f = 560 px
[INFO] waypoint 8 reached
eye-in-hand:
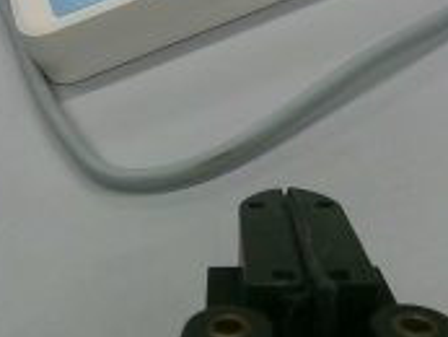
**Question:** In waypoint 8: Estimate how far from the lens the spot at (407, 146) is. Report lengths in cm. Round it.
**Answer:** 19 cm

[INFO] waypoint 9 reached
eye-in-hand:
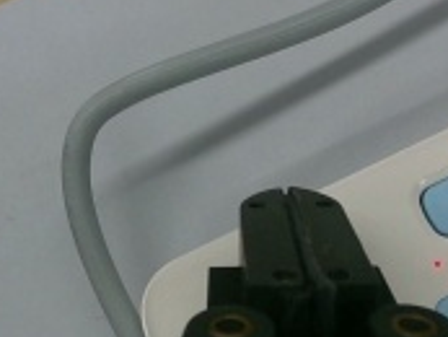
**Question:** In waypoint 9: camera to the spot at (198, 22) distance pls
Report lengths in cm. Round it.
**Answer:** 18 cm

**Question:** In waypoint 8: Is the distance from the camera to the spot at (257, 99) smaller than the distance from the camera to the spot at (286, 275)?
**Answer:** no

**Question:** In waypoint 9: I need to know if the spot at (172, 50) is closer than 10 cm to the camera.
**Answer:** no

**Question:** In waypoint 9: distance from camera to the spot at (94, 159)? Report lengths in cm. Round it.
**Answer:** 17 cm

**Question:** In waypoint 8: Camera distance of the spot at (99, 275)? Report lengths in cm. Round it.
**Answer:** 18 cm

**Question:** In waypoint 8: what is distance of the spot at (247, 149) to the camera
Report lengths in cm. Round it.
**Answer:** 20 cm

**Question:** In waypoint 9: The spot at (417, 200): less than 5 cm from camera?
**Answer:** no

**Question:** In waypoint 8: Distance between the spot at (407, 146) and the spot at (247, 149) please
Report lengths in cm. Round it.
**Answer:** 6 cm

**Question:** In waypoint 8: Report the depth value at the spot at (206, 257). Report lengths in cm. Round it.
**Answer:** 18 cm

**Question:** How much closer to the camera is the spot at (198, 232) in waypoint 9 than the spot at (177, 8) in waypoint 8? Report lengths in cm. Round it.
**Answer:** 6 cm

